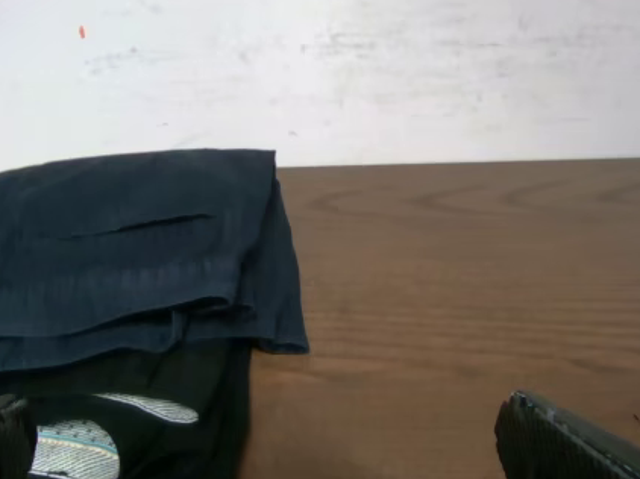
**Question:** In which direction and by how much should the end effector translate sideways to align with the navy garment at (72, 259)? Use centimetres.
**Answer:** left: 12.5 centimetres

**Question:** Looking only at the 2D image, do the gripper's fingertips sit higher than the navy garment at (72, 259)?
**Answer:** no

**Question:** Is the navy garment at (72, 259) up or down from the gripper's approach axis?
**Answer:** down

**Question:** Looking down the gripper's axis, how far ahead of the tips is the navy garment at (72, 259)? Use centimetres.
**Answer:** approx. 20.6 centimetres

